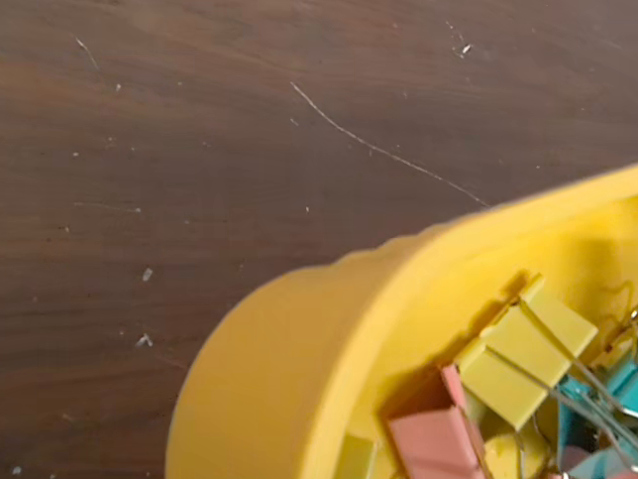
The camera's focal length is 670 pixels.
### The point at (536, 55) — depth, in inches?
16.5 in.

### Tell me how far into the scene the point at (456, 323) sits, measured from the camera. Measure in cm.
19.0 cm.

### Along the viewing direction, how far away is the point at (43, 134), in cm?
24.8 cm.

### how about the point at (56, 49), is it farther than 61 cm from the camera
No.

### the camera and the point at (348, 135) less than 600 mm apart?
Yes.

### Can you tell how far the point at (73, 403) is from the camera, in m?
0.215 m.

